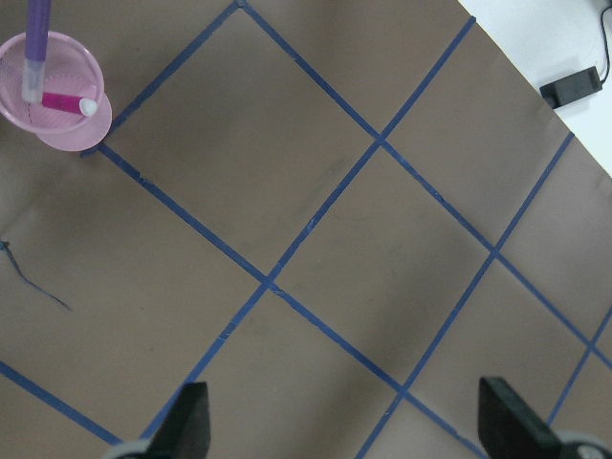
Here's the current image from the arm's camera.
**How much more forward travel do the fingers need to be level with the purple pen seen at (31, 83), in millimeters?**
Ignoring sideways offset, the purple pen seen at (31, 83) is ahead of the fingertips along the gripper's axis by 227 mm.

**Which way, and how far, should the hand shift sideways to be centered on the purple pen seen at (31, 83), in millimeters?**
The lateral offset of the purple pen seen at (31, 83) from the gripper fingertips is 244 mm to the left.

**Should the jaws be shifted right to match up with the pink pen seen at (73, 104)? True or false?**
False

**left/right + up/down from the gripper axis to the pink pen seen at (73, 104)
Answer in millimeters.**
The alignment correction needed for the pink pen seen at (73, 104) in the gripper's own frame is 222 mm to the left and 142 mm up.

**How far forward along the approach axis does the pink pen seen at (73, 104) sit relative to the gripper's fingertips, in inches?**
The approach-axis offset between the TCP and the pink pen seen at (73, 104) is 9.9 in.

